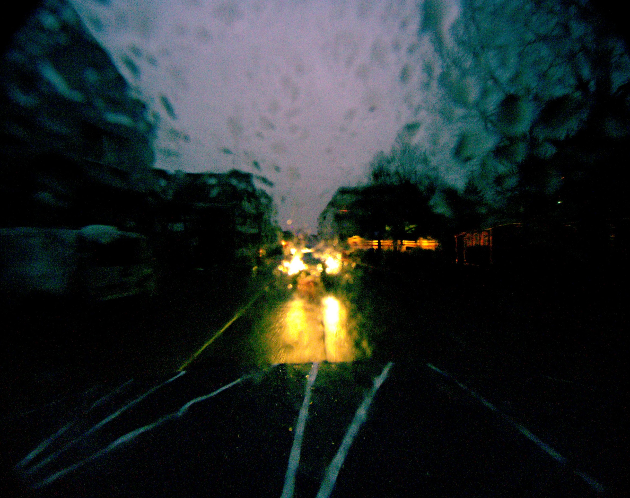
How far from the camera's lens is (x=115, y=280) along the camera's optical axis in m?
4.22

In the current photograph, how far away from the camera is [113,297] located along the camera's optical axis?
13.6 ft

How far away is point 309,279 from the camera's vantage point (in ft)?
30.4

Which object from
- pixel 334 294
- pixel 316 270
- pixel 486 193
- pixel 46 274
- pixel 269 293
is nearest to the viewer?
pixel 46 274

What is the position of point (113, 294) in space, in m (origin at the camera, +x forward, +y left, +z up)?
(4.17, 3.83, -0.80)

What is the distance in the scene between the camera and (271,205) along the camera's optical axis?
110 ft

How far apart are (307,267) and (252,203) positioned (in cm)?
1712

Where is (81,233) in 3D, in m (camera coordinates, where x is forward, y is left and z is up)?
(7.40, 7.86, 0.60)

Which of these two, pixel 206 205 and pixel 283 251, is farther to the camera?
pixel 283 251

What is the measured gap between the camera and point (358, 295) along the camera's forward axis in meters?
7.44

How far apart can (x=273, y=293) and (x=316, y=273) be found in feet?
6.78

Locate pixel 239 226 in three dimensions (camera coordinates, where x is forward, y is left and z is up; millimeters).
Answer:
(20083, 6947, 2309)

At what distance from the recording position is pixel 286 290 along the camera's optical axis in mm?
8703

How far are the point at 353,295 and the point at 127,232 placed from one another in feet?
31.1

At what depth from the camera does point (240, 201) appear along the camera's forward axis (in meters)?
19.6

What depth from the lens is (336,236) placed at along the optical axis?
4057 centimetres

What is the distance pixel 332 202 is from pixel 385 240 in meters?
12.8

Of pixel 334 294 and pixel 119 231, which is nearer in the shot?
pixel 334 294

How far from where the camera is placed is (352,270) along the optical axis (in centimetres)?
1507

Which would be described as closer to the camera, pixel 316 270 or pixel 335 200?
pixel 316 270

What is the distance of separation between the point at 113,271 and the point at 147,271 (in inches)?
34.6

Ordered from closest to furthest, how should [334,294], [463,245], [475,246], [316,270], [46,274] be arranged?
1. [46,274]
2. [334,294]
3. [316,270]
4. [475,246]
5. [463,245]

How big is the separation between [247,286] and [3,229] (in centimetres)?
683
